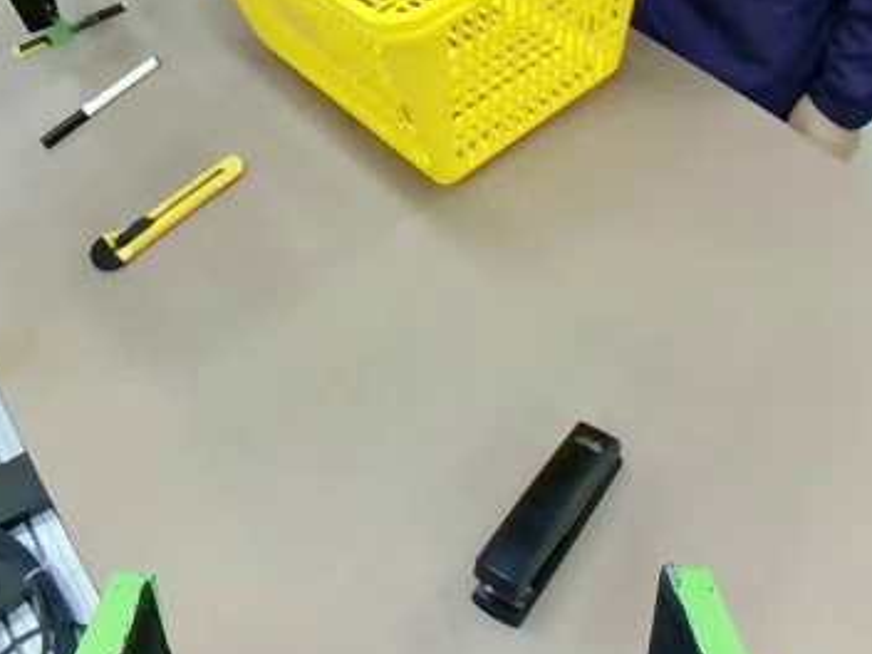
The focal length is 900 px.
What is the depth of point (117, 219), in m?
0.718
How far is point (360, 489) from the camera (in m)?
0.545
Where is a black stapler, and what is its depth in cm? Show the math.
Position in the image: (531, 541)
Endpoints: (485, 612), (600, 432)
Span in pixels = sqrt((600 - 485)^2 + (612 - 432)^2) = 214 px
Physical span: about 12.0 cm
Depth = focal length * physical span / span in pixels = 900 * 12.0 / 214 = 50.5 cm
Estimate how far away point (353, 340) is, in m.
0.606
